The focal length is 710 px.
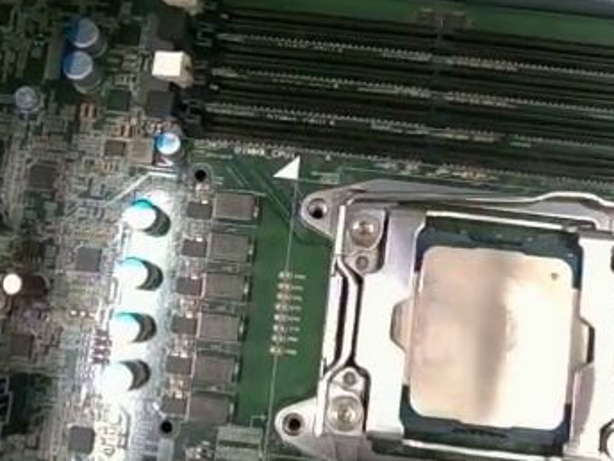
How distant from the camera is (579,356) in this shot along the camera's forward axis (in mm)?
176

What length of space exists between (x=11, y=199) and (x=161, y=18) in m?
0.06

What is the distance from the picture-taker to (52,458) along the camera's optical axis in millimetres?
181

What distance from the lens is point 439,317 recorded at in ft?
0.58

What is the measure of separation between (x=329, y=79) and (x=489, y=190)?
0.05 metres

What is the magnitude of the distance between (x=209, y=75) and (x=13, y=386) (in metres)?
0.09

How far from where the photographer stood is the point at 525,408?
173 mm

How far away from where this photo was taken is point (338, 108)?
18.9 cm

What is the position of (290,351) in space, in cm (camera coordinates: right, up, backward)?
(-0.4, -3.1, -18.3)

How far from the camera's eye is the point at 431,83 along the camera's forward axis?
0.618ft

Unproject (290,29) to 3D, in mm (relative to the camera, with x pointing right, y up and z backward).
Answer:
(-5, 54, -191)

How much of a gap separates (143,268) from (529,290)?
9.7 cm

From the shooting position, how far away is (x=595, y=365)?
175 millimetres

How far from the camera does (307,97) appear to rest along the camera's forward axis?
0.19 metres

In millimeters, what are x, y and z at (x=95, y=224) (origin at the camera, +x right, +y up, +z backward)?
(-56, 2, -189)

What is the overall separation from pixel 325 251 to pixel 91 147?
0.226ft

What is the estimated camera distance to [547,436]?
0.17 meters
